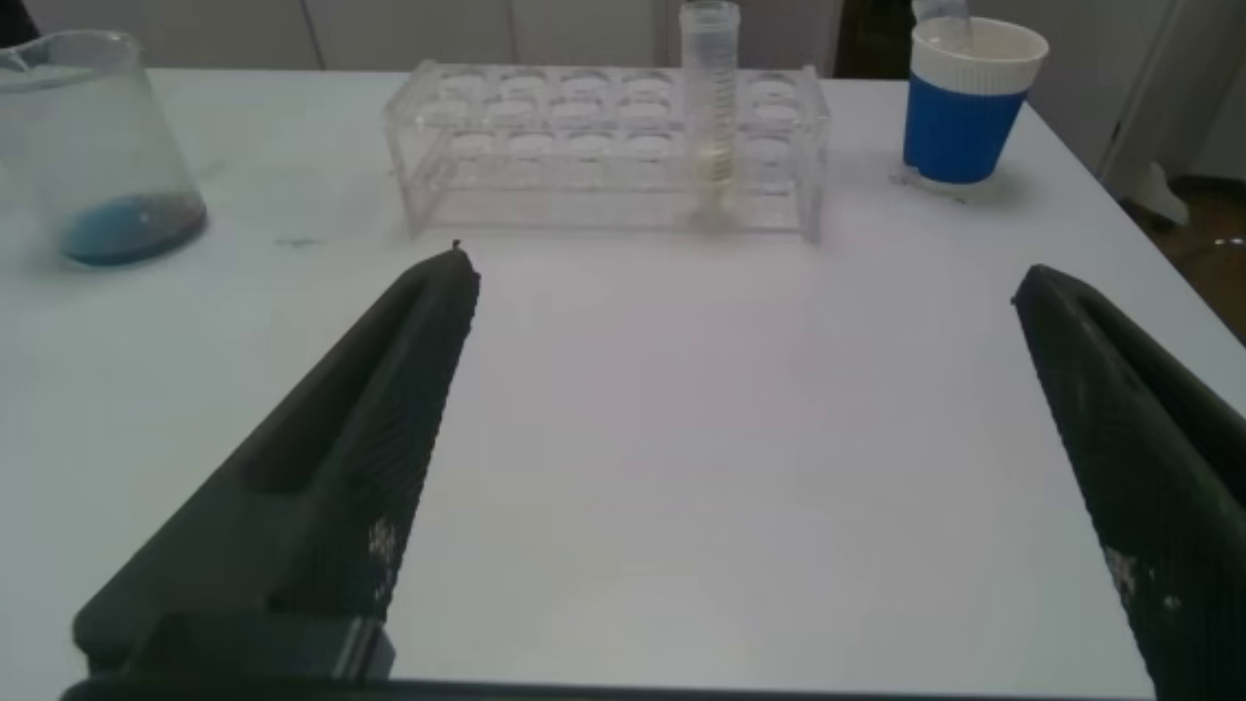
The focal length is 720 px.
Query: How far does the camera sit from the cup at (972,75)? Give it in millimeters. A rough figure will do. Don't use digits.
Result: Four hundred three millimetres.
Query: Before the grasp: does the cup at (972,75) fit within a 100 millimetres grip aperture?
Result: Yes.
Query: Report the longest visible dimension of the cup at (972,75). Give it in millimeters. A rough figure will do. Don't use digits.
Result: One hundred millimetres.
